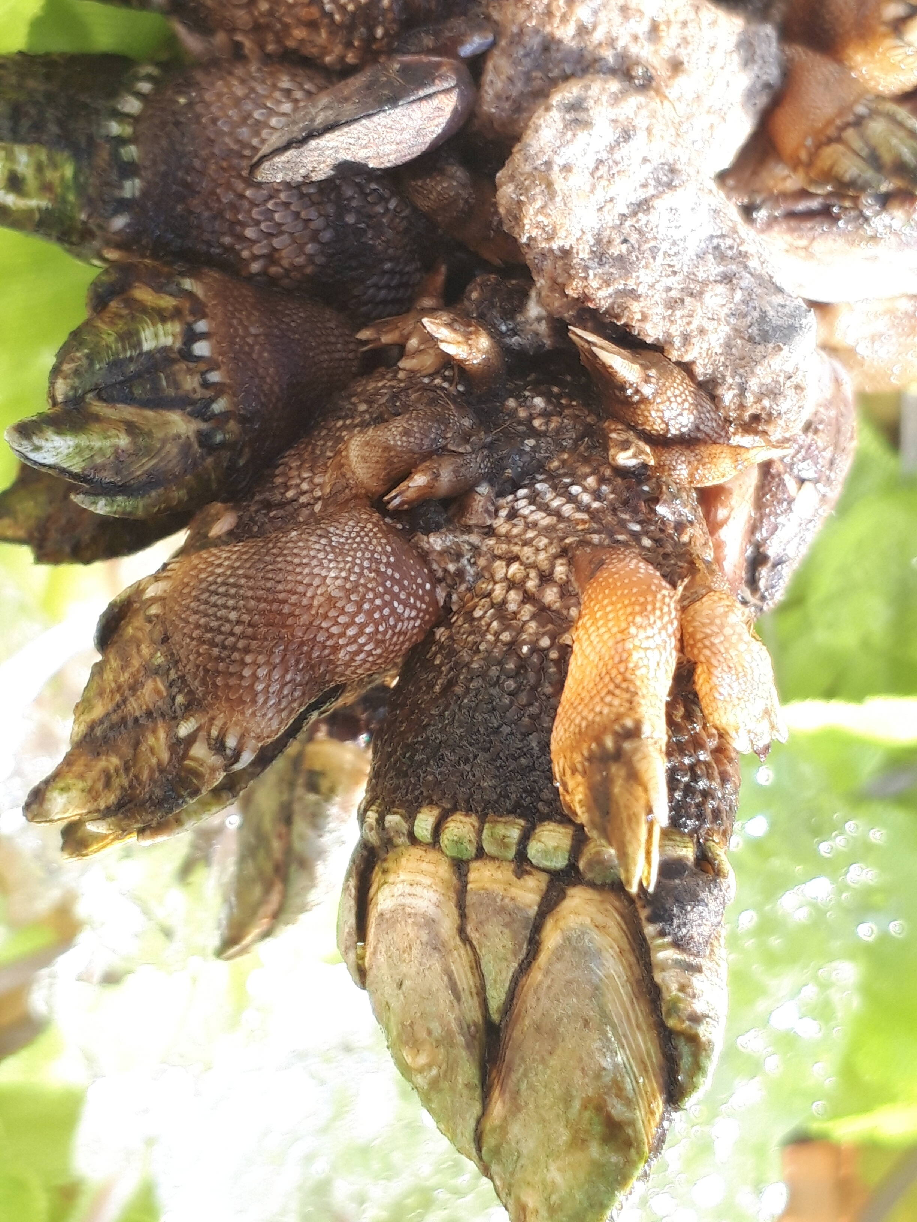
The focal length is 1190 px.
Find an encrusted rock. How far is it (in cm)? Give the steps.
Location: (657, 249)
Endpoints: (537, 110), (804, 418)
Apparent span = sqrt((804 - 537)**2 + (418 - 110)**2) = 408 px
Actual span ~ 3.7 cm
Depth = focal length * actual span / apparent span = 1190 * 3.7 / 408 = 10.8 cm
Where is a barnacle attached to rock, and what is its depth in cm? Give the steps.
Location: (232, 661)
Endpoints: (27, 811), (401, 540)
Apparent span = sqrt((401 - 27)**2 + (811 - 540)**2) = 462 px
Actual span ~ 4.0 cm
Depth = focal length * actual span / apparent span = 1190 * 4.0 / 462 = 10.3 cm
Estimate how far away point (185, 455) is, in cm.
11.0
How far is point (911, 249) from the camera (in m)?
0.137
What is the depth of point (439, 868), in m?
0.100
